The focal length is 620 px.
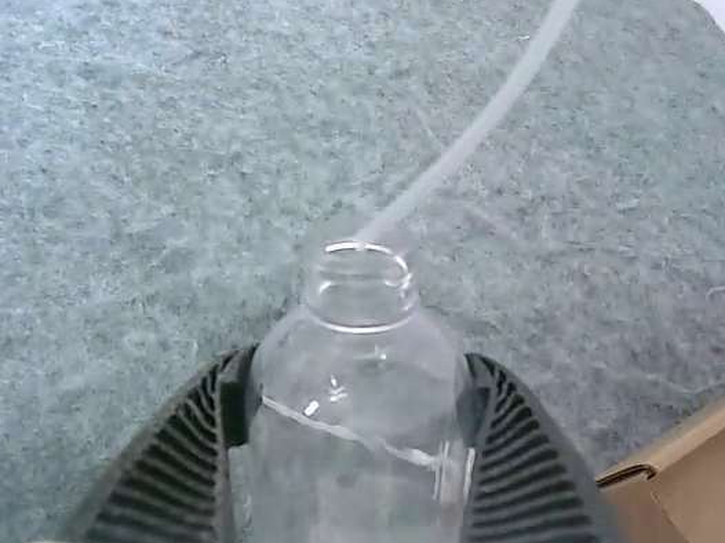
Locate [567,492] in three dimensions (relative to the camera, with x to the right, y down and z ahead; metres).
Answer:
(0.030, 0.032, 0.090)

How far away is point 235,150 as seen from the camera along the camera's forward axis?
0.952 ft

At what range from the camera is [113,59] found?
1.016 feet

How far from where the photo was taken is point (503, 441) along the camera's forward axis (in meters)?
0.10

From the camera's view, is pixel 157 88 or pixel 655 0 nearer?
pixel 157 88

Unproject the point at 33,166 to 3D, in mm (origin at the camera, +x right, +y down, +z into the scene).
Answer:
(-141, -45, 273)

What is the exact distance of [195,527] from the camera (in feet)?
0.29

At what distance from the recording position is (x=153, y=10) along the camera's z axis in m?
0.33

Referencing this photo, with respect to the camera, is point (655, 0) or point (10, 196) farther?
point (655, 0)

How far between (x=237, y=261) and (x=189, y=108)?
0.09m

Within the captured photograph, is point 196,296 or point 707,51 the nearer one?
point 196,296

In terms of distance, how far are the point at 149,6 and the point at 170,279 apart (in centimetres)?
16.9

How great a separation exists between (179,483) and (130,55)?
0.893 feet

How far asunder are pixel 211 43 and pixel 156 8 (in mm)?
38

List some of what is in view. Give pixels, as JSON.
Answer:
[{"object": "tube", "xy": [485, 124]}, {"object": "clear uncapped bottle", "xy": [354, 443]}]

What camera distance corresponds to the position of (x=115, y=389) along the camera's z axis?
23.2 cm

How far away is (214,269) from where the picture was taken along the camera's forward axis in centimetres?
25.8

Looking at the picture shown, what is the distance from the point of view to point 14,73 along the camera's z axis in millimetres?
296
